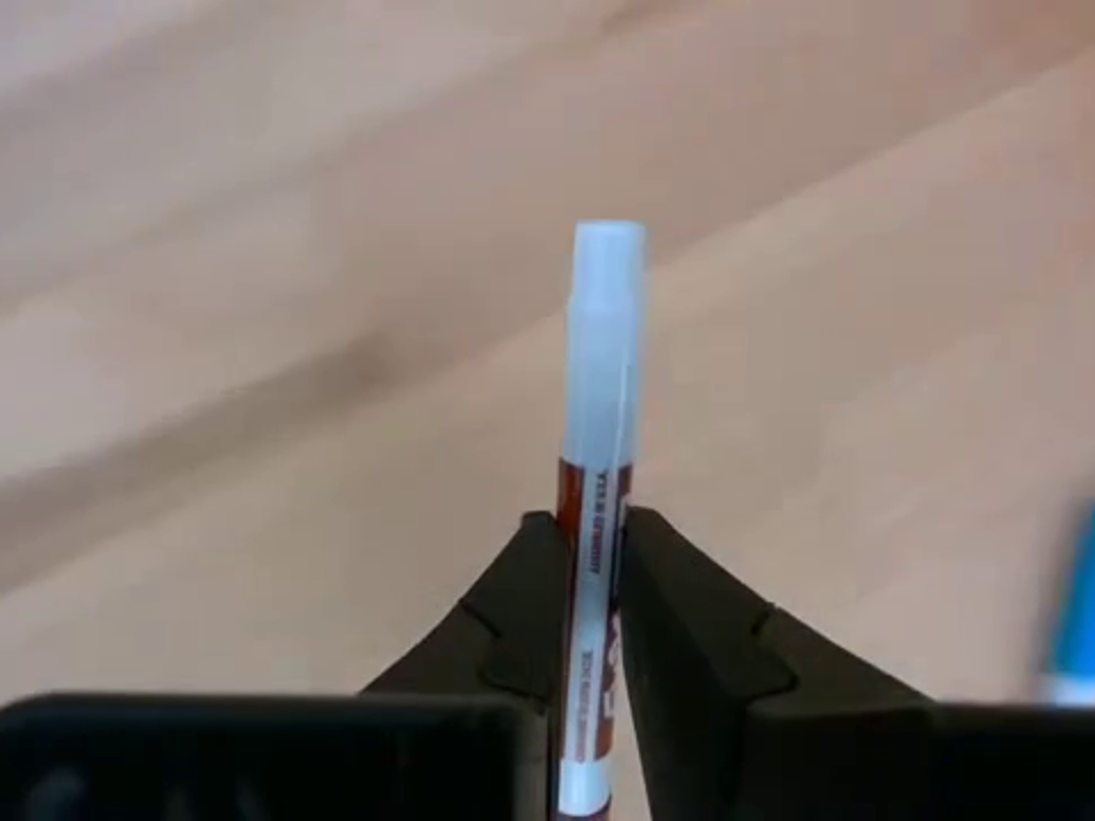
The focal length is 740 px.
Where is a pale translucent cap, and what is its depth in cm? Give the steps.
Location: (610, 288)
Edges: (601, 468), (609, 222)
Size in pixels = sqrt((609 - 601)^2 + (468 - 222)^2) = 246 px
Actual size ≈ 3.1 cm
Depth = focal length * actual size / size in pixels = 740 * 3.1 / 246 = 9.3 cm
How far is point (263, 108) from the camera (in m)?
0.136
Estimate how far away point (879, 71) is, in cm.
16.0
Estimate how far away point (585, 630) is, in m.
0.089
